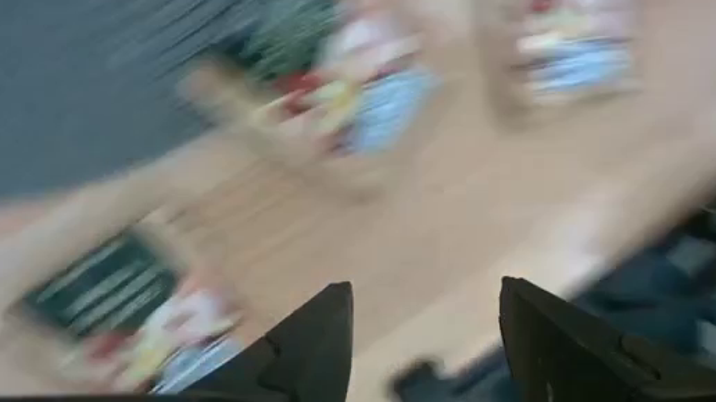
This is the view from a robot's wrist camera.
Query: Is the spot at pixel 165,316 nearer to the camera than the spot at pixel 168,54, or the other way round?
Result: the spot at pixel 168,54
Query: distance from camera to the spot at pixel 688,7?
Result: 20.3cm
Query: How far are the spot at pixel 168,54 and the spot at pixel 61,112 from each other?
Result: 3.6cm
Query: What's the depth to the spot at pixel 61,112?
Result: 14.0cm
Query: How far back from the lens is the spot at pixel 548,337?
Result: 7.8cm
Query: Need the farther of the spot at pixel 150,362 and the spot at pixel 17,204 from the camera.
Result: the spot at pixel 150,362
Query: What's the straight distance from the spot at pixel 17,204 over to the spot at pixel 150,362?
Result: 7.1cm
